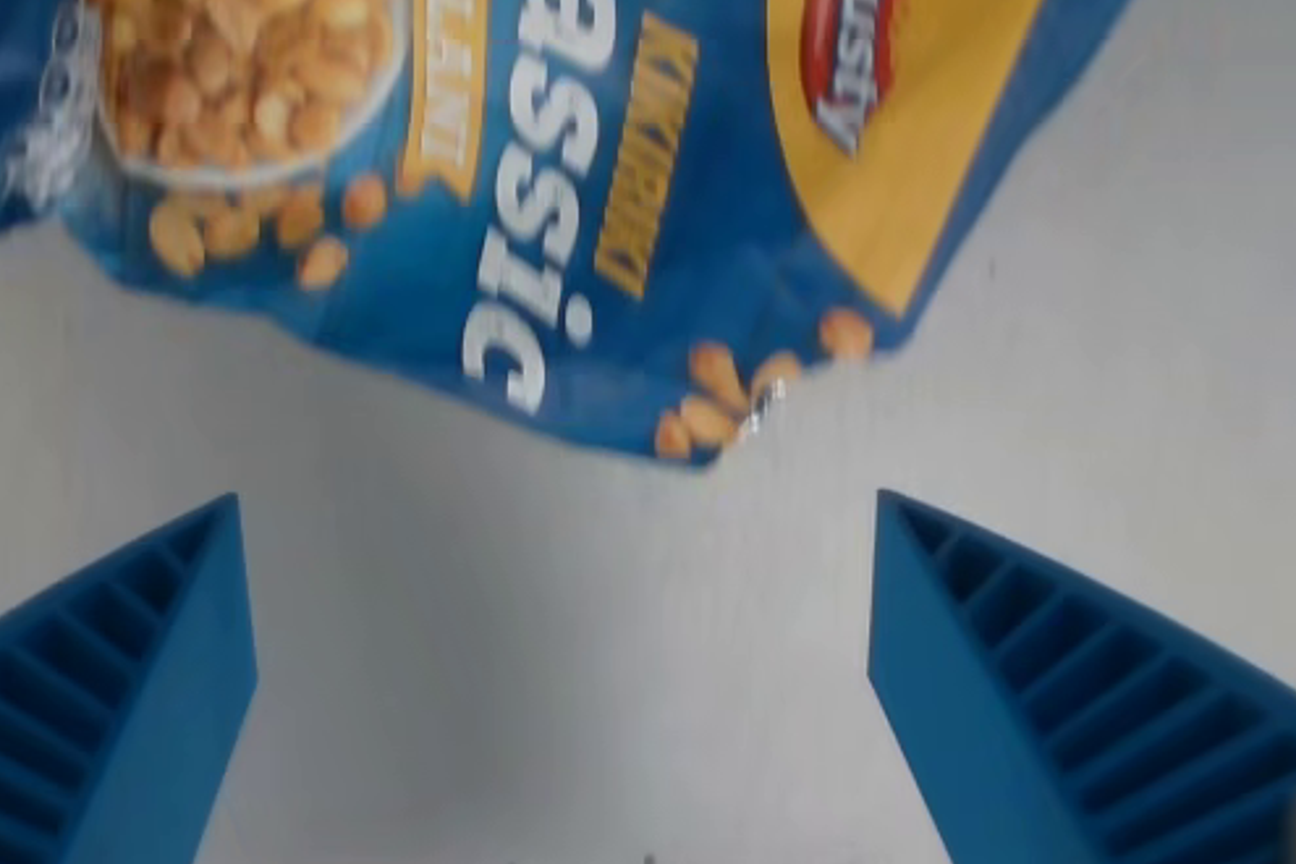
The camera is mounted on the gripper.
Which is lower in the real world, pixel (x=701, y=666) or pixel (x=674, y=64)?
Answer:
pixel (x=701, y=666)
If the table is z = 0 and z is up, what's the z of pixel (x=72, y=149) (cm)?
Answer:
3.4 centimetres
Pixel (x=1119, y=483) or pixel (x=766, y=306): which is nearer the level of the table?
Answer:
pixel (x=1119, y=483)
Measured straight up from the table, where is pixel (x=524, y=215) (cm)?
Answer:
1.7 centimetres
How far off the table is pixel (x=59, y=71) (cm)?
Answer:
4.1 centimetres
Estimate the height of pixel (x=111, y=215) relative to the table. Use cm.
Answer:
1.6 centimetres
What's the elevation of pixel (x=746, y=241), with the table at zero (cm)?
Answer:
3.1 centimetres
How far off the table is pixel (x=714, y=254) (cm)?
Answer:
3.0 centimetres
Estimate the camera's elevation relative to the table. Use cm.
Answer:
34.3 centimetres
